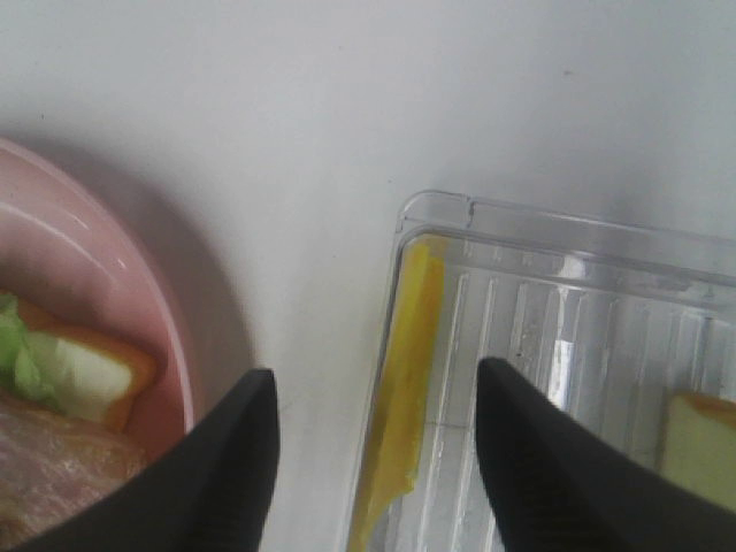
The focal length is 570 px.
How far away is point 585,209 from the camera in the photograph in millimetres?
212

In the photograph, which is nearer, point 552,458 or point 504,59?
point 552,458

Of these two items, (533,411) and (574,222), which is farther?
(574,222)

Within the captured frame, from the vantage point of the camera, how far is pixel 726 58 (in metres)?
0.216

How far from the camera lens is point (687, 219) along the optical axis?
8.34 inches

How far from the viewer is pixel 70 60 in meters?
0.217

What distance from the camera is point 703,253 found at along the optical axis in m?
0.190

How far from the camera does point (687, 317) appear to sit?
209mm

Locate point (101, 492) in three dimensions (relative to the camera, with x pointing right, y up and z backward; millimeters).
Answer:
(-78, -70, -170)

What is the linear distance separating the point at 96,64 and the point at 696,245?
0.743 ft

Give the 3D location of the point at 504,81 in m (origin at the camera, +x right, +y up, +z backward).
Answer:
(0.051, 0.065, -0.216)

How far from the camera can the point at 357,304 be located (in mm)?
211

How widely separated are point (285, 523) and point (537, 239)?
13.3 centimetres

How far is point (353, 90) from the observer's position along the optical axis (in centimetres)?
21.6

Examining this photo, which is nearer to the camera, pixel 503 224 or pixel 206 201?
pixel 503 224

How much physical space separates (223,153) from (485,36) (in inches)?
4.24

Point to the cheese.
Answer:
[408, 346]

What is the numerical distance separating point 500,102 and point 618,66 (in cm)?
4.6
